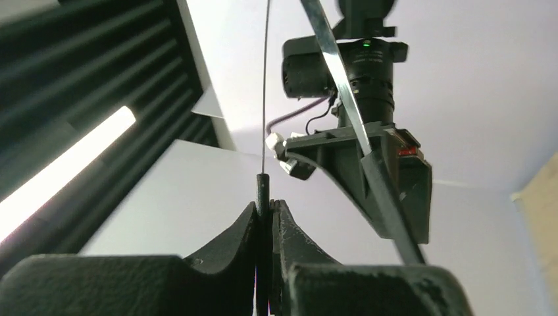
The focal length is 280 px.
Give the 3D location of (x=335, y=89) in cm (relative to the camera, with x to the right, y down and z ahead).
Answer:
(5.8, -7.9, 31.3)

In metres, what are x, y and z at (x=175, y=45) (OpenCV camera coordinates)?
(-0.663, -0.706, 1.727)

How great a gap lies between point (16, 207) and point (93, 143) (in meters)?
0.34

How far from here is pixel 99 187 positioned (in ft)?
3.83

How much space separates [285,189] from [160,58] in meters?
1.16

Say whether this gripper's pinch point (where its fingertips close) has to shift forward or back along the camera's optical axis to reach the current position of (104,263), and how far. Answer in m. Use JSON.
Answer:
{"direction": "back", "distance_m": 0.114}

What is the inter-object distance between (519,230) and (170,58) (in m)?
1.77

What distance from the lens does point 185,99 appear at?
1.78 metres

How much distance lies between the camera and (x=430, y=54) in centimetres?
63.7

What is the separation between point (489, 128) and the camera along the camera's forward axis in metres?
0.72

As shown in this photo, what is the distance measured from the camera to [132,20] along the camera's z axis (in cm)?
140.0

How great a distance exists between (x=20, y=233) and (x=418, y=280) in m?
1.26

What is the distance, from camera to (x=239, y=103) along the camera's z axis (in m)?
0.87

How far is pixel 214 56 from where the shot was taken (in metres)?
0.76

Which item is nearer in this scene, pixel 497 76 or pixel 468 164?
pixel 497 76

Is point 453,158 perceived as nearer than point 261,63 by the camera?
No

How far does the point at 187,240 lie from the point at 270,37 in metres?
0.58

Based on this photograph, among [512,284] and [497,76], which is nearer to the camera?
[497,76]

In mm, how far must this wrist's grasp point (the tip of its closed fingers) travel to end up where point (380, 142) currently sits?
115

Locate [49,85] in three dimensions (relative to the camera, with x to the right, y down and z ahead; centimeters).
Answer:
(-83.8, -26.7, 99.9)

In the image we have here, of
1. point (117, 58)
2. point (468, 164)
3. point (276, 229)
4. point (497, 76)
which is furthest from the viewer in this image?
point (117, 58)

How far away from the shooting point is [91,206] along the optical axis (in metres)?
1.14

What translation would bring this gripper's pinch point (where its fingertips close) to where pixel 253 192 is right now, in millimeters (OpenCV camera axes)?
(-88, 76, 749)

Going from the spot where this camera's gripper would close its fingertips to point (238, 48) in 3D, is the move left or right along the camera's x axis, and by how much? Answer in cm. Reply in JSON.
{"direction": "left", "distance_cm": 10.7}

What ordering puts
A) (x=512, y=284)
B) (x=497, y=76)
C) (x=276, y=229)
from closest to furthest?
(x=276, y=229), (x=497, y=76), (x=512, y=284)

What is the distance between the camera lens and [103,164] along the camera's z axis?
1.20 metres

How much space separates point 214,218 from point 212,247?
782mm
